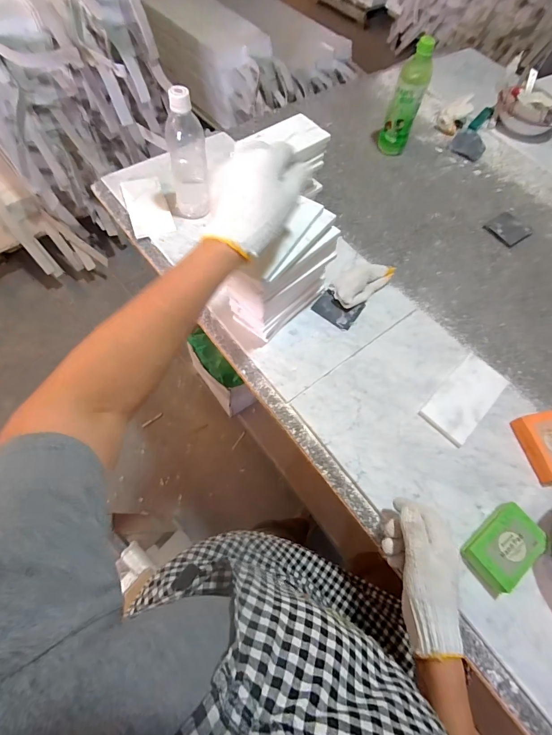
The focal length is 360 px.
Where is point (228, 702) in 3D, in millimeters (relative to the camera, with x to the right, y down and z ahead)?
(-22, 155, 166)

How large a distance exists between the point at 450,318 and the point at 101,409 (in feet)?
1.945

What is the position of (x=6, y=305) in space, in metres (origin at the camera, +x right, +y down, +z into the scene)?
(-1.191, -0.273, 1.590)

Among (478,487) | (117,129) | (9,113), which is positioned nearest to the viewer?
(478,487)

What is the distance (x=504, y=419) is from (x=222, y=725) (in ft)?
1.807

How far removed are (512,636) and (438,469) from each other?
0.659 ft

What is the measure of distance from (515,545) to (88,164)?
5.902 feet

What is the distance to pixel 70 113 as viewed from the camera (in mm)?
1358

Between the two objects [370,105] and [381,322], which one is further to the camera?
[370,105]

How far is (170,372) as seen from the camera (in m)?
1.412

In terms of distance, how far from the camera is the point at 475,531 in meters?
0.472

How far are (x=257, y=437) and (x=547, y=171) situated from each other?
107.3cm

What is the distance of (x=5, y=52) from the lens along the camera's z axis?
1.204 meters

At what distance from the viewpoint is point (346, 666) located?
23.1 cm

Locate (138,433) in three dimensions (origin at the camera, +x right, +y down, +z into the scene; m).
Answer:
(-0.500, 0.241, 1.303)

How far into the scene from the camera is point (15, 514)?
0.181 m

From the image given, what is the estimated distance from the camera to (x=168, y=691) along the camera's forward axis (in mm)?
156

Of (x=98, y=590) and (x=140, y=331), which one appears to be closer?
(x=98, y=590)

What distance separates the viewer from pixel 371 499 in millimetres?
493

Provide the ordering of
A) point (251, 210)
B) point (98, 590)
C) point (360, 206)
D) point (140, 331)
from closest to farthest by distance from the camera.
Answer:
point (98, 590)
point (140, 331)
point (251, 210)
point (360, 206)

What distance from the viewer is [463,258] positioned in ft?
2.356

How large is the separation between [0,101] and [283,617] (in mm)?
1708

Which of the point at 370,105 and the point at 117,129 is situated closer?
the point at 370,105
